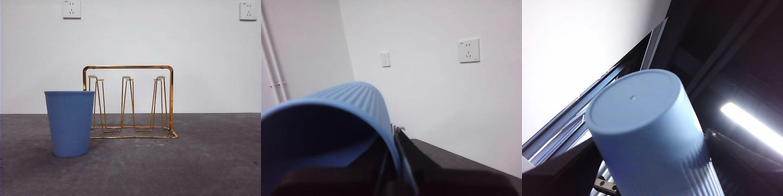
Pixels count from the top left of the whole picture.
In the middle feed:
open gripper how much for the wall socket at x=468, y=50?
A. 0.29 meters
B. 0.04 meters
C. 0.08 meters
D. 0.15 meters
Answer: C.
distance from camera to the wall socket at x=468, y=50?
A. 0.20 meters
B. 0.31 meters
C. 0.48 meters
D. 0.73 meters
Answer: D.
